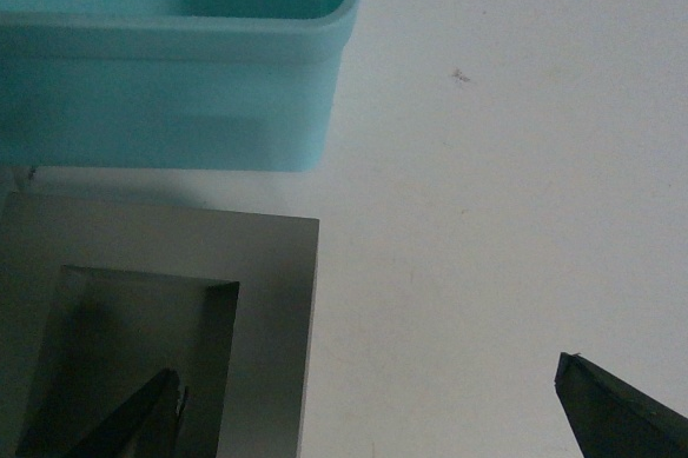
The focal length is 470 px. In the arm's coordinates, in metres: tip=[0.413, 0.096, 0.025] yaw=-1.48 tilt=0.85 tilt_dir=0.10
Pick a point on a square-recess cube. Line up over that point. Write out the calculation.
Square-recess cube: at (270, 333)
Going straight down, the gripper lands at: (329, 401)
Gap right in the picture ≈ -0.020 m
Gap up in the picture ≈ 0.014 m
Picture right, in the arm's axes = (cos(yaw), sin(yaw)) = (cos(-1.48), sin(-1.48)) = (0.091, -0.996)
Picture up, in the arm's axes = (-sin(yaw), cos(yaw)) = (0.996, 0.091)
Move = gap right * picture right + gap up * picture up = -0.020 * (0.091, -0.996) + 0.014 * (0.996, 0.091) = (0.012, 0.021) m
Target = tip + move = (0.413, 0.096) + (0.012, 0.021) = (0.425, 0.117) m
Length of the move = sqrt(0.012^2 + 0.021^2) = 0.024 m
Lined up already (within 0.02 m)? 0.024 >= 0.02, so no
